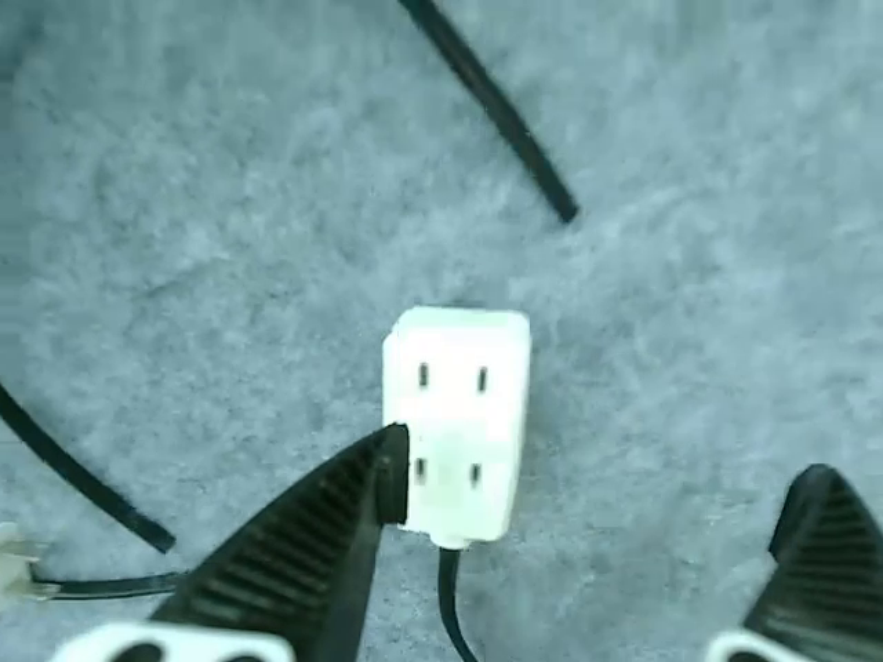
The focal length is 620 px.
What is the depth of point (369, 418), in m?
0.16
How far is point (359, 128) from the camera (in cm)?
12.7
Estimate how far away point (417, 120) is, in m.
0.13
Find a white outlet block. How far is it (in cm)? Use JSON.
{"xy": [457, 414], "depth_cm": 12.8}
